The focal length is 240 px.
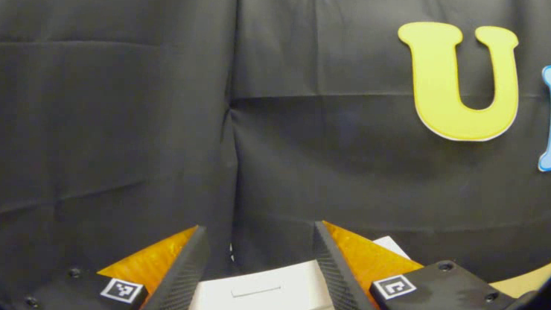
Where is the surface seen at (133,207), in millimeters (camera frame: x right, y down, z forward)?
(-371, 173, 543)

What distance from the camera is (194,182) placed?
0.698 m

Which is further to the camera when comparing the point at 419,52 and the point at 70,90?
the point at 419,52

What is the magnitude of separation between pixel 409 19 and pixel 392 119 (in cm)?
30.9

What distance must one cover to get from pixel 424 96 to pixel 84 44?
821mm

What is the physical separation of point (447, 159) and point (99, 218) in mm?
881

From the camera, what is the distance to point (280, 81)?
2.233 ft

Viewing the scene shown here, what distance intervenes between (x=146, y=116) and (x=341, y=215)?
2.021ft

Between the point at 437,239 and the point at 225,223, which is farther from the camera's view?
the point at 225,223

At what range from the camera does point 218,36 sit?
27.46 inches

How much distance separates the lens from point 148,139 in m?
0.562

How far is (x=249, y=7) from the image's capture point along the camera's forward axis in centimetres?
70.1

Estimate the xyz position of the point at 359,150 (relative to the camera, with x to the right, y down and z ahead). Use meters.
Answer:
(0.219, -0.007, 0.597)

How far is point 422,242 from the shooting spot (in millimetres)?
547

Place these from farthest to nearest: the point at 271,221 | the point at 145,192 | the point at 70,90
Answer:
the point at 271,221 → the point at 145,192 → the point at 70,90

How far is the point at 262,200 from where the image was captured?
767mm

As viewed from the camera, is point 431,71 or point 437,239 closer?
point 431,71

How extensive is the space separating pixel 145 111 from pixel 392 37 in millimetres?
685

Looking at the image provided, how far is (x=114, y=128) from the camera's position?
47.8cm

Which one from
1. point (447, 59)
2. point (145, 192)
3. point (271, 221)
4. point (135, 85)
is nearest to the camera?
point (447, 59)

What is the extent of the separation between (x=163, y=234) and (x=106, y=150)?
0.328 metres

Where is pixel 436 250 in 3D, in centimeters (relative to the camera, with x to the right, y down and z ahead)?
(47.2, 33.9, 52.8)

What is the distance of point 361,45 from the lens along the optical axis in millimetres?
540
